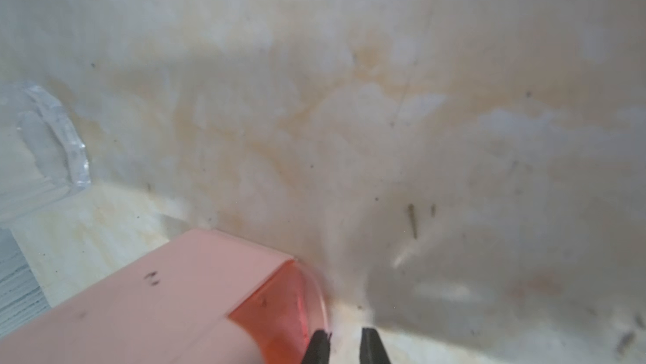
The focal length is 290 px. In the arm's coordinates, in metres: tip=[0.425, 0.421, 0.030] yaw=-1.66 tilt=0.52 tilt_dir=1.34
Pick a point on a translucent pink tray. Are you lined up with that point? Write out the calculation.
Translucent pink tray: at (277, 311)
Spot straight below the gripper: (360, 308)
Error right in the picture ≈ -0.022 m
Error up in the picture ≈ 0.002 m
Picture right, in the arm's axes = (cos(yaw), sin(yaw)) = (cos(-1.66), sin(-1.66)) = (-0.089, -0.996)
Picture up, in the arm's axes = (-sin(yaw), cos(yaw)) = (0.996, -0.089)
Move = error right × picture right + error up × picture up = -0.022 × (-0.089, -0.996) + 0.002 × (0.996, -0.089) = (0.004, 0.022) m
Target = tip + move = (0.425, 0.421) + (0.004, 0.022) = (0.429, 0.443) m
Distance to move = √(0.004² + 0.022²) = 0.022 m
Lined up (within 0.02 m)? 0.022 ≥ 0.02, so no
